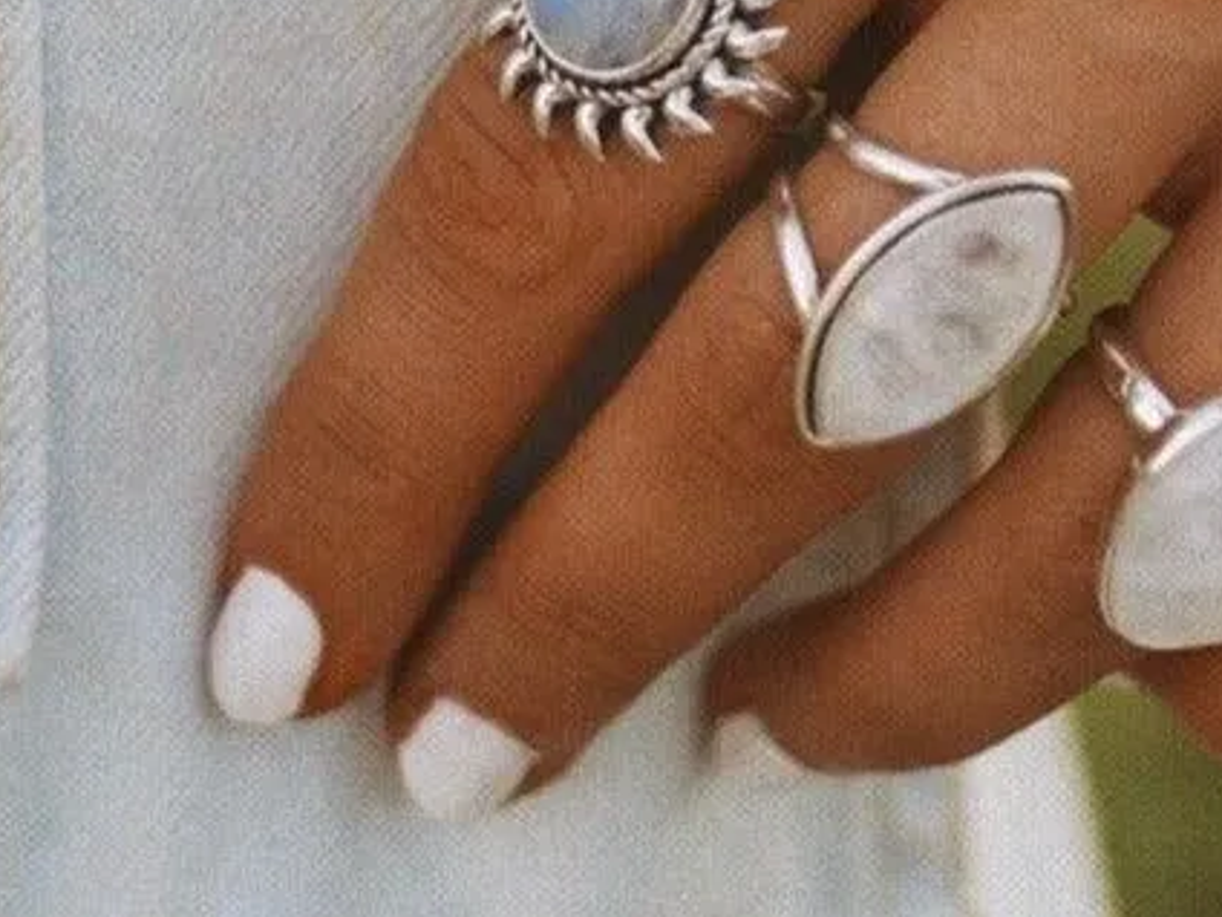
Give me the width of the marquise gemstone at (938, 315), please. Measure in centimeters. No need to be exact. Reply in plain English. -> The marquise gemstone at (938, 315) is roughly 1 cm across.
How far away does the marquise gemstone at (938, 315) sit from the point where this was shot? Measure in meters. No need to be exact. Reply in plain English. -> The marquise gemstone at (938, 315) has a depth from the camera of 0.29 m.
